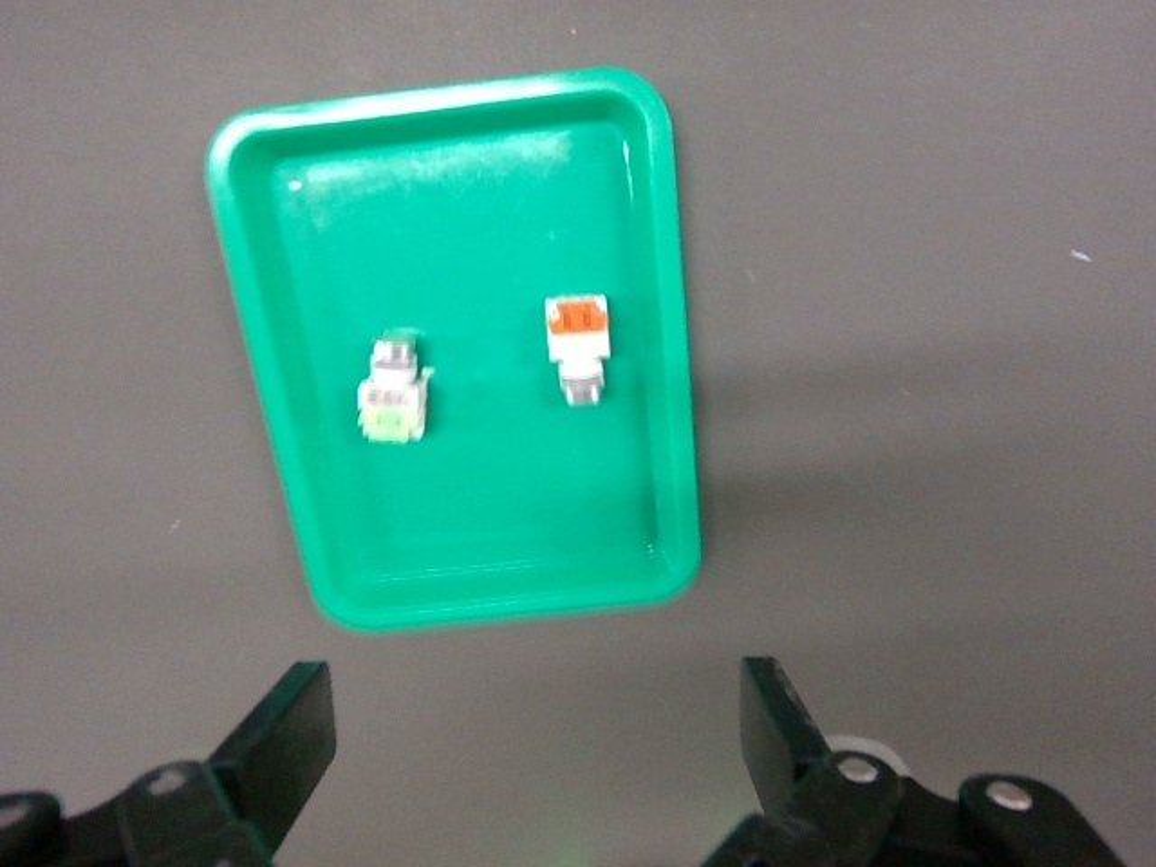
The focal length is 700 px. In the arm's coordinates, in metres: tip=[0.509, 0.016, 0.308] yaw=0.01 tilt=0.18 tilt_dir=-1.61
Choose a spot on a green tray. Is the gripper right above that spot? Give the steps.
Green tray: pixel (436, 212)
Going straight down, the gripper lands at: (570, 409)
Gap right in the picture ≈ -0.079 m
Gap up in the picture ≈ 0.127 m
Picture right, in the arm's axes = (cos(yaw), sin(yaw)) = (cos(0.01), sin(0.01)) = (1.000, 0.010)
Picture up, in the arm's axes = (-sin(yaw), cos(yaw)) = (-0.010, 1.000)
Move = gap right × picture right + gap up × picture up = -0.079 × (1.000, 0.010) + 0.127 × (-0.010, 1.000) = (-0.080, 0.126) m
Target = tip + move = (0.509, 0.016) + (-0.080, 0.126) = (0.429, 0.142) m
Length of the move = √((-0.080)² + 0.126²) = 0.149 m
Lined up (within 0.02 m)? 0.149 ≥ 0.02, so no
